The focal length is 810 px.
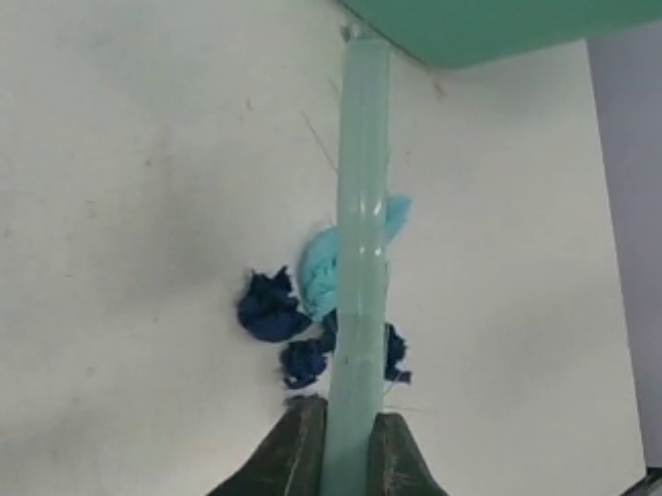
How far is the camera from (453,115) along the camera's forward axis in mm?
510

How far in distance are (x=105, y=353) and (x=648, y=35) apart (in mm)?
487

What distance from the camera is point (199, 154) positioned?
38.5cm

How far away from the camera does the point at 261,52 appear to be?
16.35 inches

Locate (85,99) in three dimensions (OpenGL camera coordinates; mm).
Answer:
(-102, 61, -351)

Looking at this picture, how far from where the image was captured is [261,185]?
407 millimetres

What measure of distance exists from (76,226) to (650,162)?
1.538 ft

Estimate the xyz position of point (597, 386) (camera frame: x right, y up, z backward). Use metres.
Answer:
(0.203, -0.105, -0.595)

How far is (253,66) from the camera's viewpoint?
1.347 ft

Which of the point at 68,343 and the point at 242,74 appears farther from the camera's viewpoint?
the point at 242,74

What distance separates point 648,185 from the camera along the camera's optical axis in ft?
2.104

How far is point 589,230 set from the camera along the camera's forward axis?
60.5 cm

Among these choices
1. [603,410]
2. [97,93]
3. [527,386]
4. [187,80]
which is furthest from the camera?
[603,410]

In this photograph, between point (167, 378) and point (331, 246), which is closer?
point (167, 378)

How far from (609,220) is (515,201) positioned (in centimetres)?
12.2

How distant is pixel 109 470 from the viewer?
0.339 m

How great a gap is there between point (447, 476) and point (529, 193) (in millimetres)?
205

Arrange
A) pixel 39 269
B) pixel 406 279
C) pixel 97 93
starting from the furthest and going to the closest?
pixel 406 279, pixel 97 93, pixel 39 269

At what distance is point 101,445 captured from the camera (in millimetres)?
339

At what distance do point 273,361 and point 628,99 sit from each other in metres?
0.401

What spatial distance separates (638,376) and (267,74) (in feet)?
1.436

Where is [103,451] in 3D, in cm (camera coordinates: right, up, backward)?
(-9.6, -8.6, -33.9)

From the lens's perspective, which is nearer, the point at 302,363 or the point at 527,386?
the point at 302,363
